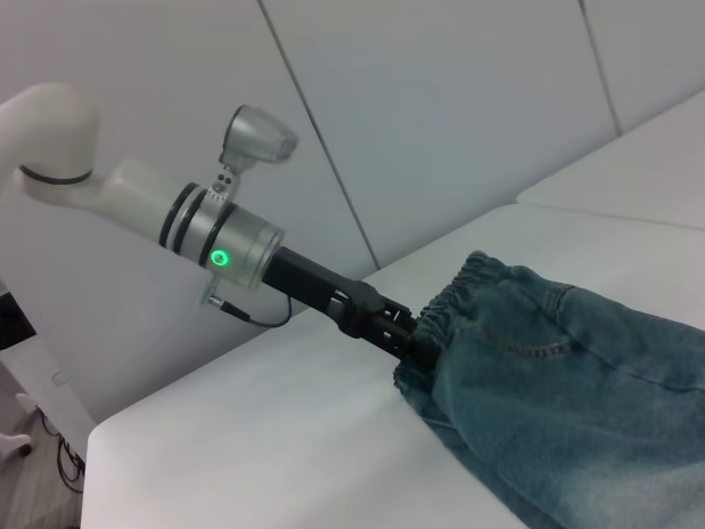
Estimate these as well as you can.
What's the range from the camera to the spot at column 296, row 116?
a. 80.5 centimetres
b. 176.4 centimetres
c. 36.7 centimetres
a.

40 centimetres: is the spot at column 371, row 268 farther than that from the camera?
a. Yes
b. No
a.

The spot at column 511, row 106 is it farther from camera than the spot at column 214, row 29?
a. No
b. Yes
b.

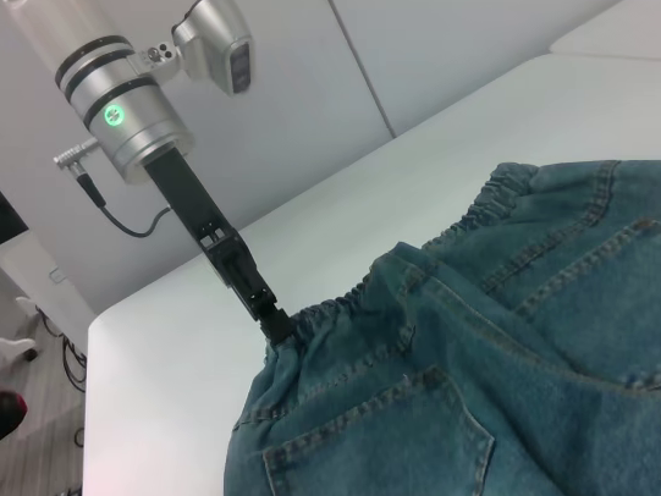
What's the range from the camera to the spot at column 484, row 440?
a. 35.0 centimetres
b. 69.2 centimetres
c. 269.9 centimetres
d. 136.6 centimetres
a.

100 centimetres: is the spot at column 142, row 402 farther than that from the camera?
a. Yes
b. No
b.

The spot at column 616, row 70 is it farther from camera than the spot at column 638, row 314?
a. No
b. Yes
b.

